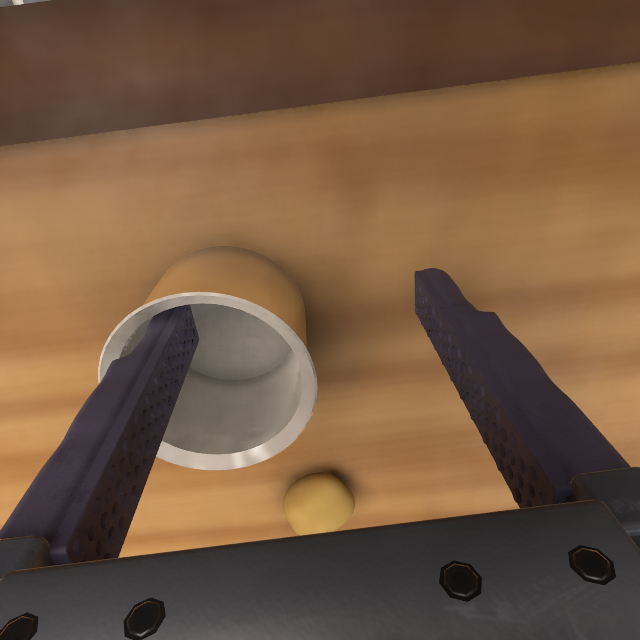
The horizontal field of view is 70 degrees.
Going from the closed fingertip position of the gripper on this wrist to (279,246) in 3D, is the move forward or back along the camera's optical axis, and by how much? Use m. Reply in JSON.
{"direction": "forward", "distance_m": 0.025}

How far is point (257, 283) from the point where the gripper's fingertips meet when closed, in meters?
0.019

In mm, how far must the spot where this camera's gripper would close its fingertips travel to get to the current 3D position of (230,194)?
55

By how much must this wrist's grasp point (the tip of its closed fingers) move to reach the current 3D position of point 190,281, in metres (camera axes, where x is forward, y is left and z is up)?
(-0.010, 0.039, 0.008)

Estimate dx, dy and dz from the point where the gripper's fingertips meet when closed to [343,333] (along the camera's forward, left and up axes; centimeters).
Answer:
(4.5, -1.7, -1.1)

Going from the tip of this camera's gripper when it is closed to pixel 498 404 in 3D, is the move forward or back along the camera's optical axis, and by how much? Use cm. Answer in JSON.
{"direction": "back", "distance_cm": 7.2}

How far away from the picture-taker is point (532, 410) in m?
0.091

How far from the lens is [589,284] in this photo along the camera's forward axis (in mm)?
208

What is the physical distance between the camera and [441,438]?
0.245 metres

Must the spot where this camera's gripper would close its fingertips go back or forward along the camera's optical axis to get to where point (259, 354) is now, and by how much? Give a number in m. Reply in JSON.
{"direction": "forward", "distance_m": 0.045}

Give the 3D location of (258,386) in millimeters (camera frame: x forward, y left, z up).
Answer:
(211, 28, -31)

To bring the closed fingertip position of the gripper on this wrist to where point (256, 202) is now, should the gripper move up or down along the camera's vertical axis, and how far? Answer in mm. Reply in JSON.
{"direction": "up", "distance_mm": 42}

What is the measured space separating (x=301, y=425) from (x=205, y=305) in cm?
7.1

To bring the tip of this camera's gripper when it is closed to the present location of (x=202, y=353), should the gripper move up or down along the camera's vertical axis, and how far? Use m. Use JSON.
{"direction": "down", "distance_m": 0.021}

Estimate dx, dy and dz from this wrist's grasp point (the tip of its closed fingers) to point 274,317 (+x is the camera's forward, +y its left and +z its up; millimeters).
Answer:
(-22, 9, -4)

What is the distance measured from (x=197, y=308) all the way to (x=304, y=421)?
7.3cm

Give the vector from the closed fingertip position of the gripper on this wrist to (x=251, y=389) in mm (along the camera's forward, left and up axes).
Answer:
(42, 26, -37)

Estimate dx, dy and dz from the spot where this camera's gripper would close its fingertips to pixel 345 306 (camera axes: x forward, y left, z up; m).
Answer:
(0.039, -0.017, 0.001)

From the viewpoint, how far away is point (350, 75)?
0.161m

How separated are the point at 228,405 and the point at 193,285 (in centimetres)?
6.9
